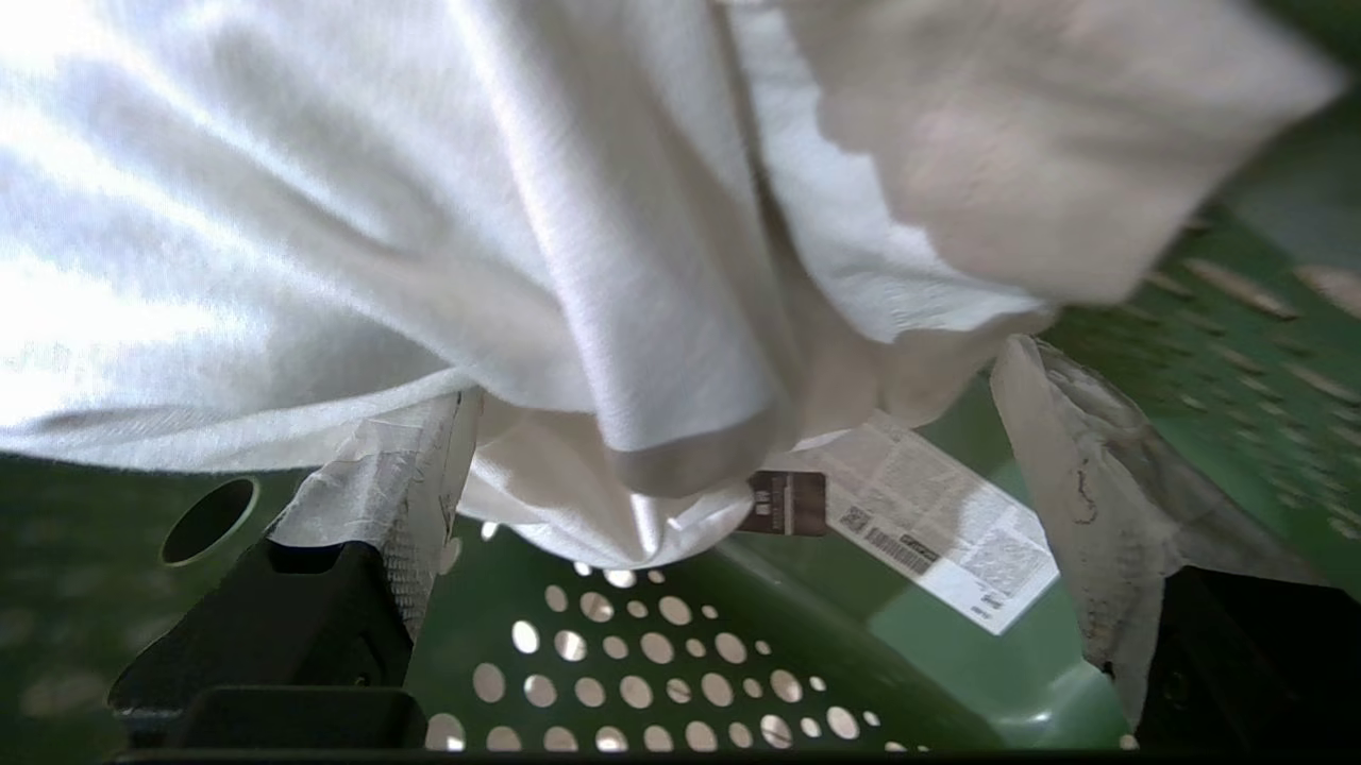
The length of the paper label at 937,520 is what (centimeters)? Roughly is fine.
about 14 cm
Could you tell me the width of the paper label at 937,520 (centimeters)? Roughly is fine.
about 7 cm
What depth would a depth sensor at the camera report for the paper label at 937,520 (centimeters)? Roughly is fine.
about 36 cm
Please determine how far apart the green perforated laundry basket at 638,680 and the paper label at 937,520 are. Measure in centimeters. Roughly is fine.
about 17 cm
